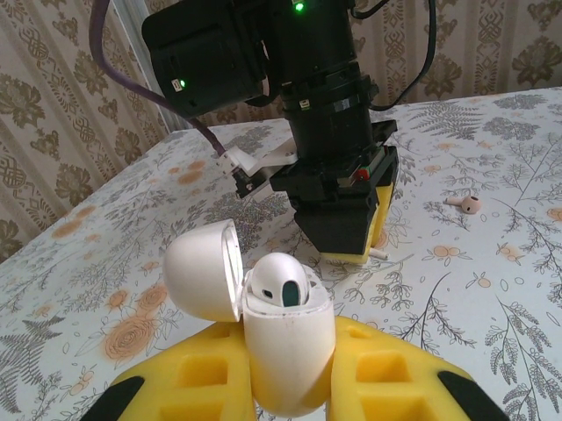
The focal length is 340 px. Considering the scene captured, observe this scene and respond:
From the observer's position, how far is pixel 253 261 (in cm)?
32.4

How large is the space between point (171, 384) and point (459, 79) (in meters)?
0.654

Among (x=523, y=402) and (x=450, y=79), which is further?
(x=450, y=79)

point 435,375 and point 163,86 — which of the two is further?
point 163,86

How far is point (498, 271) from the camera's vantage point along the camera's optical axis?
0.252m

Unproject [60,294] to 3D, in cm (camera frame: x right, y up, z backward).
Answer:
(-23.1, -8.6, -35.0)

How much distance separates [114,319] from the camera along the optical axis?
301 millimetres

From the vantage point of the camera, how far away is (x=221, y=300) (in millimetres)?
69

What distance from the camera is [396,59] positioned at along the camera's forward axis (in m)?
0.581

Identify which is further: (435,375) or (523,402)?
(523,402)

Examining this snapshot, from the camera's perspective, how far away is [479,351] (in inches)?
8.15

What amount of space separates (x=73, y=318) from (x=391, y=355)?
13.21 inches

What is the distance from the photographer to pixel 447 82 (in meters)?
0.582

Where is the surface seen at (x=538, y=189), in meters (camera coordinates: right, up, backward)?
(0.237, 0.020, -0.315)

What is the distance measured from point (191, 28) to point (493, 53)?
0.531 metres

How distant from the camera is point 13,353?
0.969 feet

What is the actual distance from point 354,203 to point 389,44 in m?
0.455
